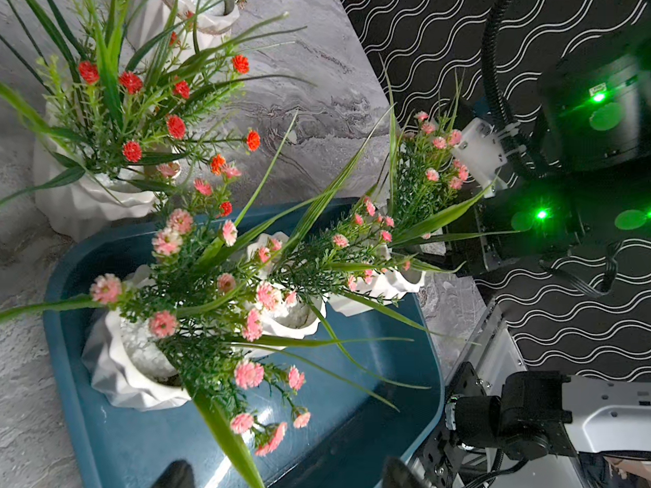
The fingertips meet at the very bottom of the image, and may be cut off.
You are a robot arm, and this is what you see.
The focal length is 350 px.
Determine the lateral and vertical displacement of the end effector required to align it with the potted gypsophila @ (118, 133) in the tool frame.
Left by 9 cm; up by 7 cm.

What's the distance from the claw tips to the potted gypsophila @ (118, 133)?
17 cm.

